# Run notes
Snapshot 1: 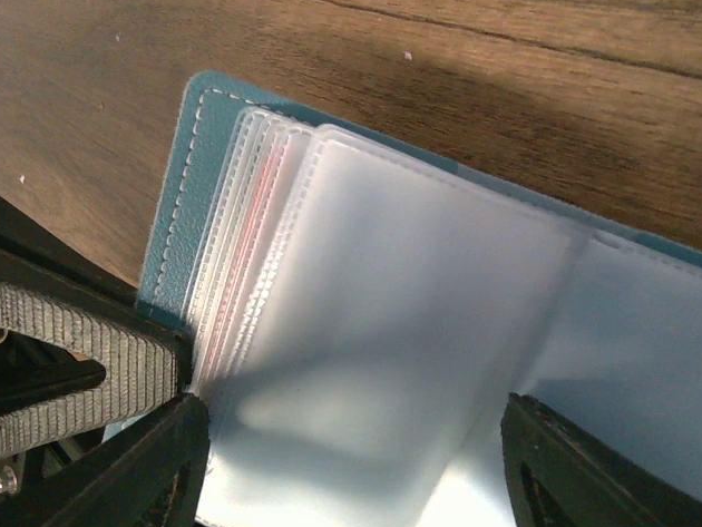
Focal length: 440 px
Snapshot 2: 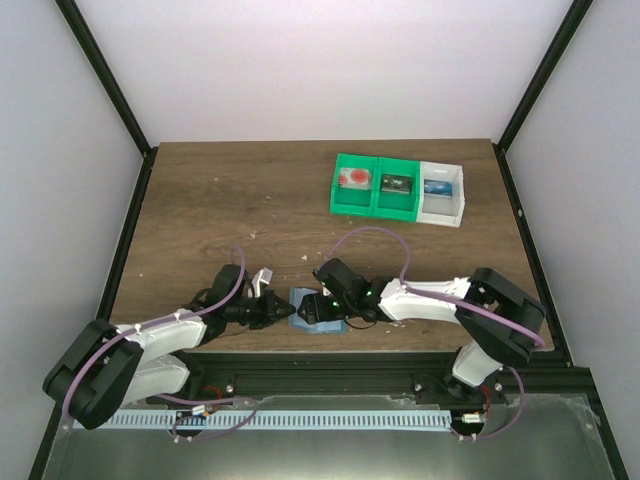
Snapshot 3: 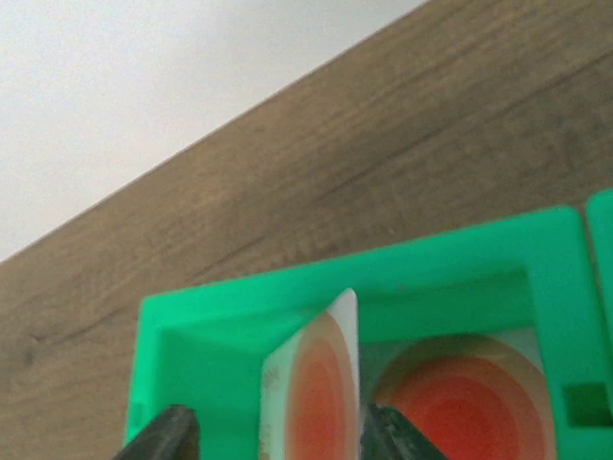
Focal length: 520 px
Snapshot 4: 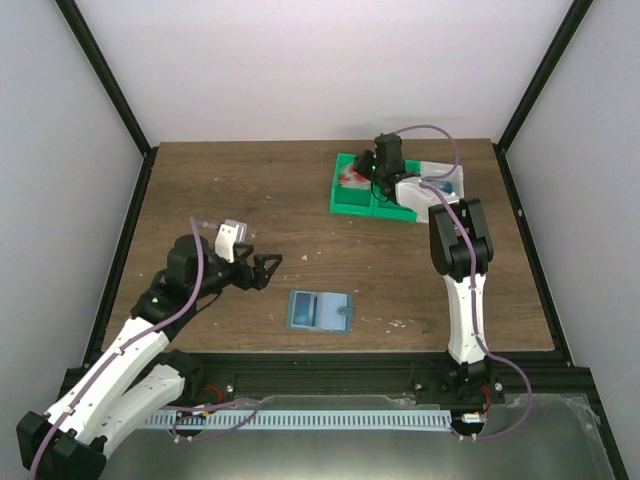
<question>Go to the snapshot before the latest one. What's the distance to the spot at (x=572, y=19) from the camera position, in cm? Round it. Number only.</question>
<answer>19</answer>
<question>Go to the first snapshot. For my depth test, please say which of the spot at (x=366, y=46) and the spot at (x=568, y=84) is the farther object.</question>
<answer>spot at (x=366, y=46)</answer>
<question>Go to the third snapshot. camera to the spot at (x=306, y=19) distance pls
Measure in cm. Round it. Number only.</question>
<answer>24</answer>
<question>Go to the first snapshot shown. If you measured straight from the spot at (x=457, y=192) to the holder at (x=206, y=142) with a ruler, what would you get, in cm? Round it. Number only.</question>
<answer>5</answer>
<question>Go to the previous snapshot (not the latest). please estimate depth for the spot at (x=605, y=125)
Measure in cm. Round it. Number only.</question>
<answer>18</answer>
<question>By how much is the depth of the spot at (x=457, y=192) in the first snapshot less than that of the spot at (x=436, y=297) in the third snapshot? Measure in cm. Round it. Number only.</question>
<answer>3</answer>
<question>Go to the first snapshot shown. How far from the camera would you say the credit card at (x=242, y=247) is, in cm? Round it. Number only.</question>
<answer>9</answer>
